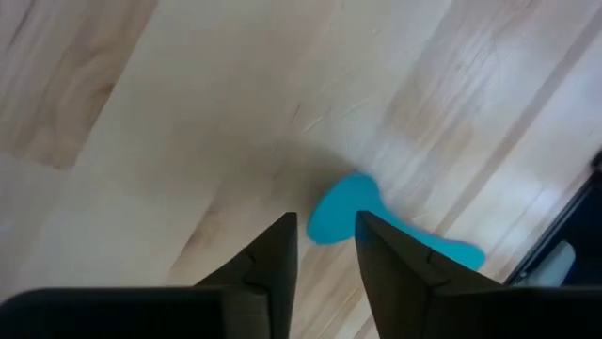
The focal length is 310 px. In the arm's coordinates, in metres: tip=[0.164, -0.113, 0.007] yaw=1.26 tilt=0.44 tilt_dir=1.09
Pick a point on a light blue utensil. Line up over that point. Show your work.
Light blue utensil: pixel (354, 196)
Where the gripper would land: (301, 195)
Offset right in the image ≈ 0.026 m
Offset up in the image ≈ -0.006 m
Image right, in the arm's axes = (cos(yaw), sin(yaw)) = (cos(1.26), sin(1.26)) = (0.306, 0.952)
Image up, in the arm's axes = (-sin(yaw), cos(yaw)) = (-0.952, 0.306)
Move = offset right * image right + offset up * image up = 0.026 * (0.306, 0.952) + (-0.006) * (-0.952, 0.306) = (0.014, 0.023) m
Target = tip + move = (0.164, -0.113) + (0.014, 0.023) = (0.178, -0.090) m
Length of the move = sqrt(0.014^2 + 0.023^2) = 0.027 m
Lined up before moving (within 0.02 m)? 0.027 >= 0.02, so no
